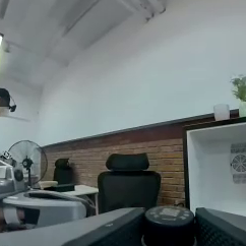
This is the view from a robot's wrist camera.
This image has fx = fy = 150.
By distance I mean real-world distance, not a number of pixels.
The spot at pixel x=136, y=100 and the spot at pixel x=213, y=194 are 1.2 m apart.
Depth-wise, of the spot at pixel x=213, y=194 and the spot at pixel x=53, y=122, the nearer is the spot at pixel x=213, y=194.
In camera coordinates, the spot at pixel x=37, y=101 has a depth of 4.5 m.
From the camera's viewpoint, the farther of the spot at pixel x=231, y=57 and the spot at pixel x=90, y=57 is the spot at pixel x=90, y=57.
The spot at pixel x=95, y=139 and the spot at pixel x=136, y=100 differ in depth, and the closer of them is the spot at pixel x=136, y=100.
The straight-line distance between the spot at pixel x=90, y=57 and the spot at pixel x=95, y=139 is 1.4 m.
